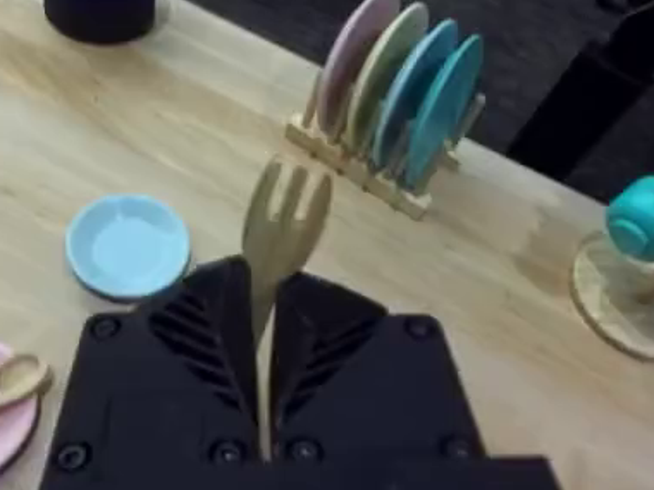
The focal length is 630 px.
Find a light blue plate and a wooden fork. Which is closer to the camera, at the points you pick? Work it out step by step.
Light blue plate: at (126, 239), depth ≈ 42.0 cm
Wooden fork: at (279, 234), depth ≈ 20.1 cm
Depths: 20.1 < 42.0
Closer to the camera: wooden fork
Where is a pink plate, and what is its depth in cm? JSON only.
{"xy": [376, 14], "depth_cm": 43.5}
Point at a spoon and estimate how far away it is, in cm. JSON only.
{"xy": [16, 380], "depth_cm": 34.3}
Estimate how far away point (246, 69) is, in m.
0.54
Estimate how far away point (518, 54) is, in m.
2.16
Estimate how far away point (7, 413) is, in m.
0.34
